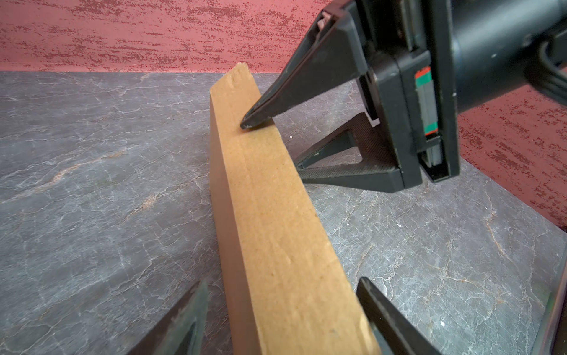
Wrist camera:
Prompt: How far left/right must the TCP travel to sit in line with the cardboard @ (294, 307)?
Response: 0.2 in to the right.

